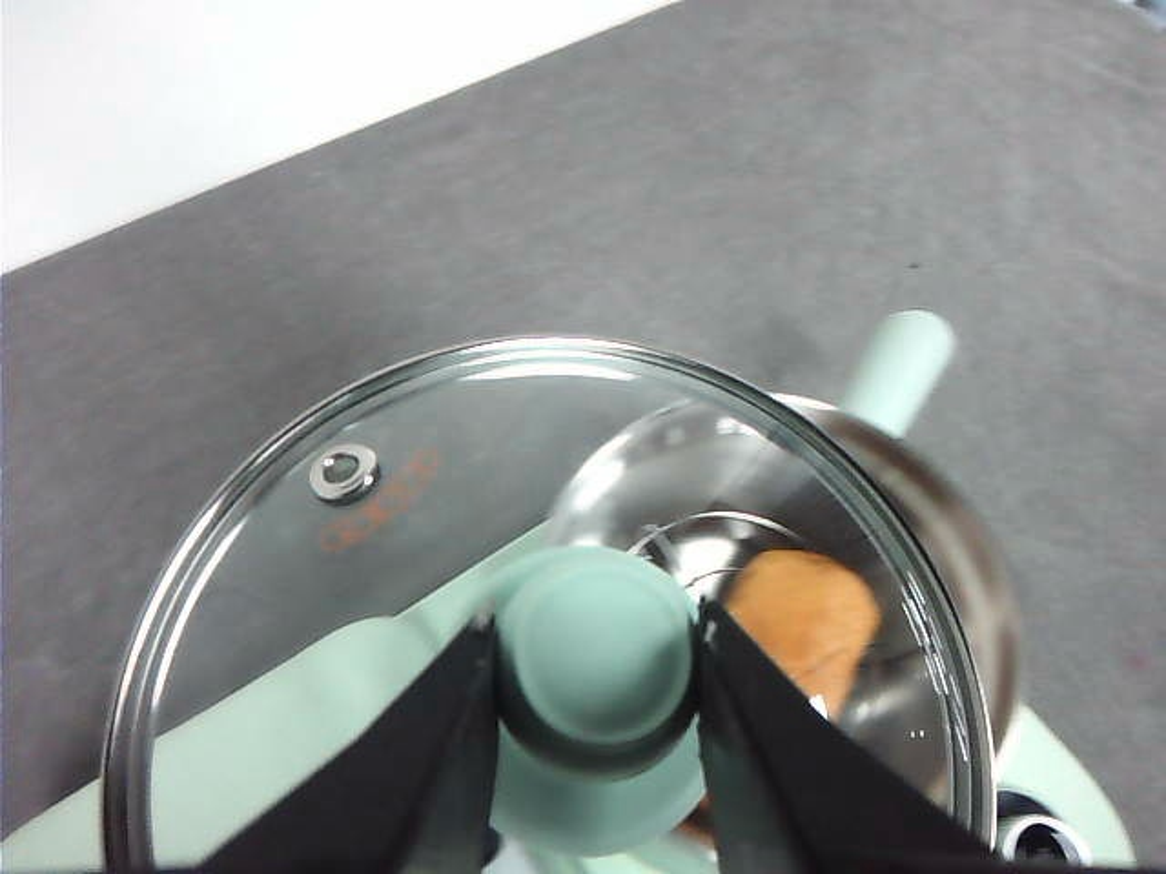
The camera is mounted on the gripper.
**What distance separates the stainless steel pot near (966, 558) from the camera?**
28 cm.

